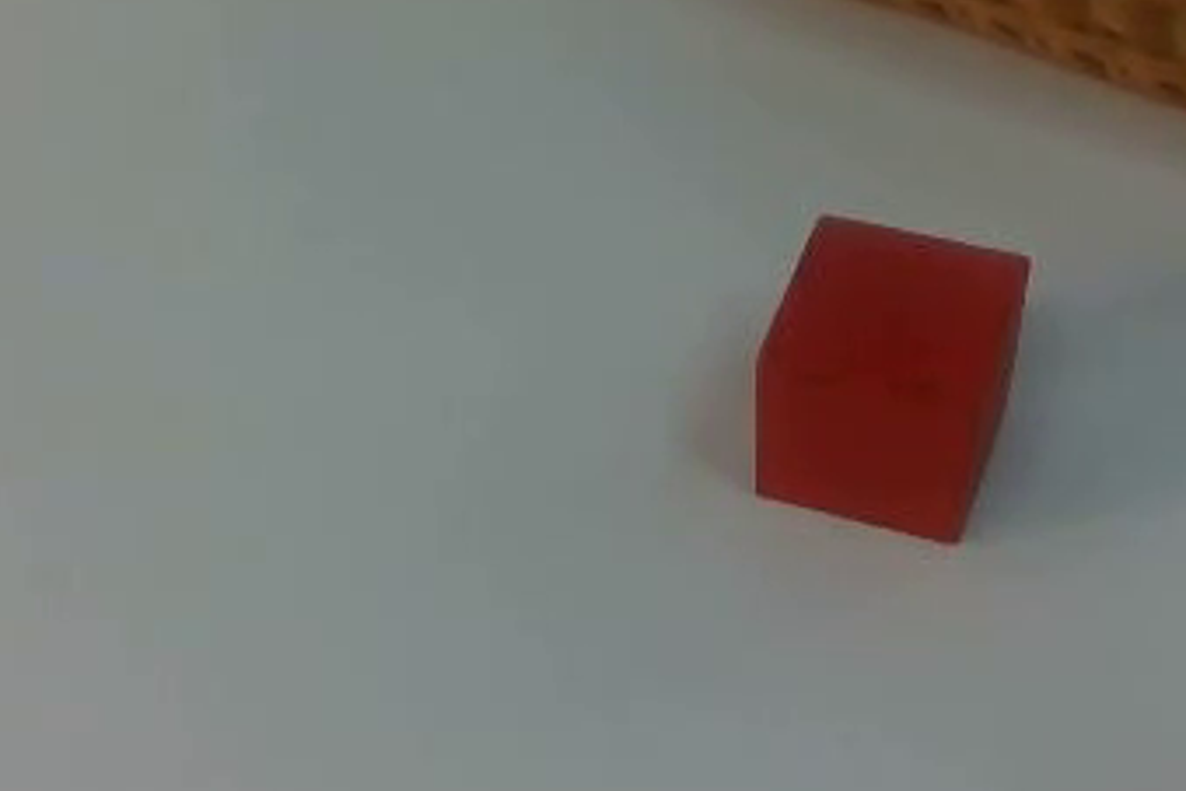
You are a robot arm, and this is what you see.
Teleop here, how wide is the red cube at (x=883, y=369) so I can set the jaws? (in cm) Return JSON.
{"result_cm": 5.4}
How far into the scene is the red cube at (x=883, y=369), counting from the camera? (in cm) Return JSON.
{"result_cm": 46.2}
